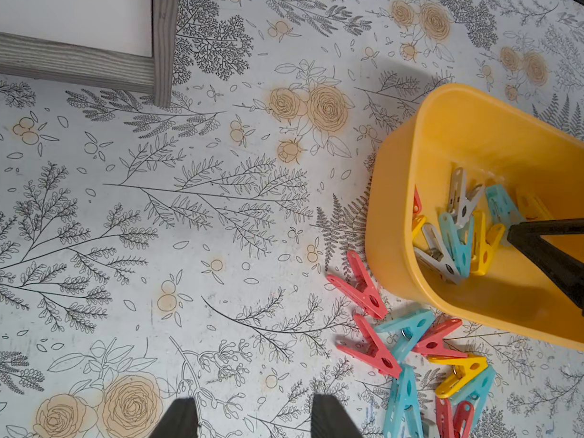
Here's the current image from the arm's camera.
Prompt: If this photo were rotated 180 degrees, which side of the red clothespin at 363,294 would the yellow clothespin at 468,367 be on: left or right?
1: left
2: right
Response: 1: left

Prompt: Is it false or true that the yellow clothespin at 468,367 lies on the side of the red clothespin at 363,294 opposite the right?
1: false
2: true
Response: 1: false

